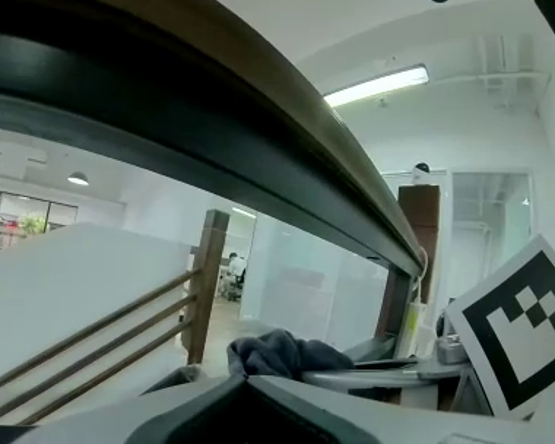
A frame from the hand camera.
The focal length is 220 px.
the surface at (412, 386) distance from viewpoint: 0.1 m
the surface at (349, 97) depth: 2.4 m
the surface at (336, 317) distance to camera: 2.6 m
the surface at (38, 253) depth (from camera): 0.8 m
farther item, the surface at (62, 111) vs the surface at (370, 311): the surface at (370, 311)
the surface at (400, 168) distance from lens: 2.7 m
